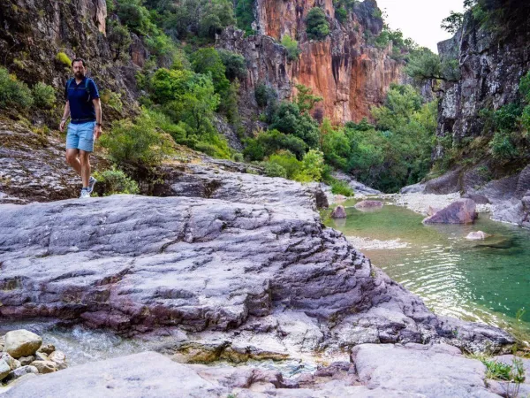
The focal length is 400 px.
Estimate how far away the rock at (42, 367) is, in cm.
346.7
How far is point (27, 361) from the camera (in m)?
3.52
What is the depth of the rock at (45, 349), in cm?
385.0
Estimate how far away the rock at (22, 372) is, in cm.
320.9
